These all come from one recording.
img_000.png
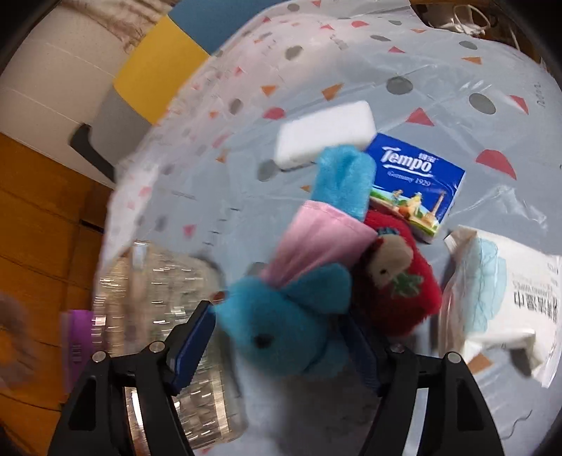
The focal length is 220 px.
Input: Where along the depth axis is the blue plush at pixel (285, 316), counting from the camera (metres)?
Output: approximately 0.095 m
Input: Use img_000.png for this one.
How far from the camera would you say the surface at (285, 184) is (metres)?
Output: approximately 0.208 m
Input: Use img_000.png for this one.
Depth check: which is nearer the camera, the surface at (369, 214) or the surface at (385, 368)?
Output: the surface at (385, 368)
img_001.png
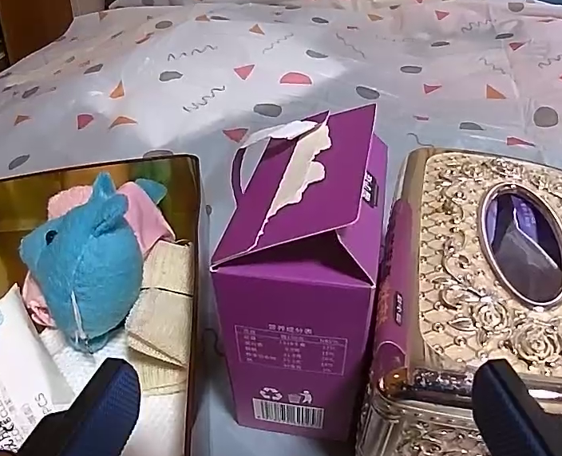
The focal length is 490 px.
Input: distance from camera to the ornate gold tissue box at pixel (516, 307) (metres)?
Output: approximately 0.176 m
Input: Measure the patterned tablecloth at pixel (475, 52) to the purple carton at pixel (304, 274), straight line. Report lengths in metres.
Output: approximately 0.634 m
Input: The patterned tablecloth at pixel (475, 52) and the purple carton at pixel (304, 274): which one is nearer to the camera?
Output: the purple carton
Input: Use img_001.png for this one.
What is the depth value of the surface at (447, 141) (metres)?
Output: approximately 0.481 m
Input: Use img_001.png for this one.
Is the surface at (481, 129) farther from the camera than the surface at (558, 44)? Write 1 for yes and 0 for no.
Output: 0
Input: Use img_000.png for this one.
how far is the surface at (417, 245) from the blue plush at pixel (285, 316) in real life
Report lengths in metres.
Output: approximately 0.101 m
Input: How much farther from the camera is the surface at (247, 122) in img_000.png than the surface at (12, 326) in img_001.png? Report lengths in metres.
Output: 0.047 m
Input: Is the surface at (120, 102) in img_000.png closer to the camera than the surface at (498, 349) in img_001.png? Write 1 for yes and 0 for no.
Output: 0
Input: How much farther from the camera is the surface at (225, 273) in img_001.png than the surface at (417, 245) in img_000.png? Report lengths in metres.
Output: 0.054 m
